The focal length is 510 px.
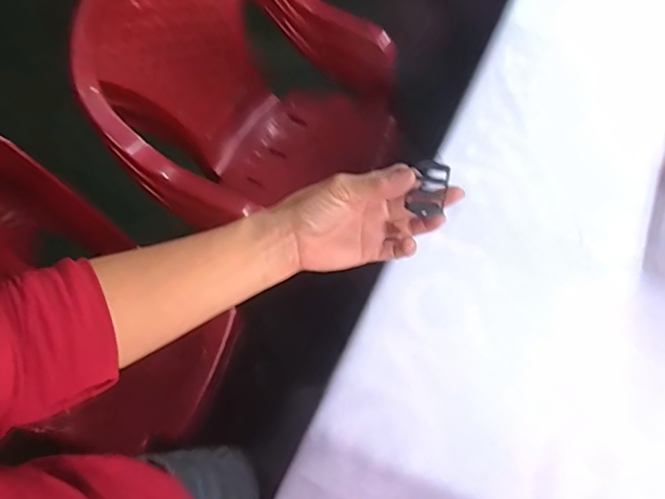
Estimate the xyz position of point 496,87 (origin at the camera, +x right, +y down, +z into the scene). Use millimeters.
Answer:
(251, -249, 762)

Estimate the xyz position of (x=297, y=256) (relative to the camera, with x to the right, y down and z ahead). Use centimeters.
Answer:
(-2.6, 0.5, 39.2)

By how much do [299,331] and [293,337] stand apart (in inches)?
0.74

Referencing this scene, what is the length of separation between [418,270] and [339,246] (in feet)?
0.793

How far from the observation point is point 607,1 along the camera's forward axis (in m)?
0.882

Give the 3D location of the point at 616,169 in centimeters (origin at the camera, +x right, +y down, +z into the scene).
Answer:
(40.9, -11.5, 70.3)

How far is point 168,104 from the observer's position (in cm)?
94.3

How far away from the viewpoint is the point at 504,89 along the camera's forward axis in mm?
762

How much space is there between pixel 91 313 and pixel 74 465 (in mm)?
132

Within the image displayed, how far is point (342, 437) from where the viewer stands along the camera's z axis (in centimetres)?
54.0

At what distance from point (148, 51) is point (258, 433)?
0.756 metres

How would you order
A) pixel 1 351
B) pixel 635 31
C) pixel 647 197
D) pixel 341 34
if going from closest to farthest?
pixel 1 351, pixel 647 197, pixel 635 31, pixel 341 34

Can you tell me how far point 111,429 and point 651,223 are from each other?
800 millimetres

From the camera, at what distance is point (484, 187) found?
0.678m

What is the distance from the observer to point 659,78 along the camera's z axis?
2.631 ft

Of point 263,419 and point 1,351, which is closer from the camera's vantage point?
point 1,351

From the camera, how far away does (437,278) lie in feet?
2.014

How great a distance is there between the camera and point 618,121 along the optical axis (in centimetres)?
75.3

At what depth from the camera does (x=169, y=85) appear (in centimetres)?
95.2

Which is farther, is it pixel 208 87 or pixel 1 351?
pixel 208 87

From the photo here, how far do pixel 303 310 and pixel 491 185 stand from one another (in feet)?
1.807

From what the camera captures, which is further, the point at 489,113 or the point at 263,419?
the point at 263,419

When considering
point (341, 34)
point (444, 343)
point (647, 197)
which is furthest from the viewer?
point (341, 34)
